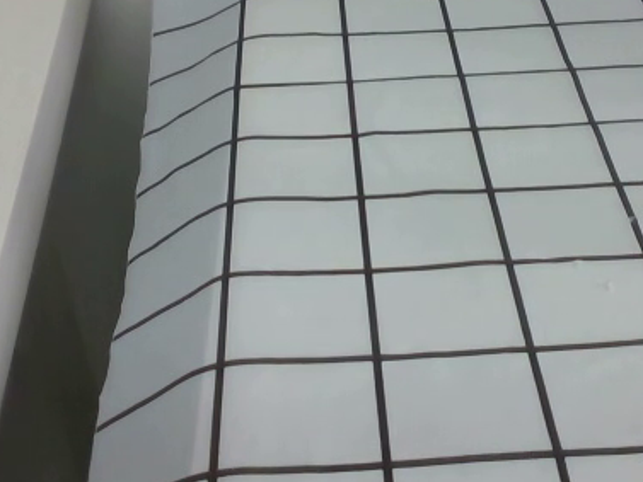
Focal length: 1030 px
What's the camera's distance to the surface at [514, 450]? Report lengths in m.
around 0.312m
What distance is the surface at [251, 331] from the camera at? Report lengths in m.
around 0.356m
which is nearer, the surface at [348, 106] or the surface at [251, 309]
the surface at [251, 309]
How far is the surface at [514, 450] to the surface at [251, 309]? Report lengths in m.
around 0.105m
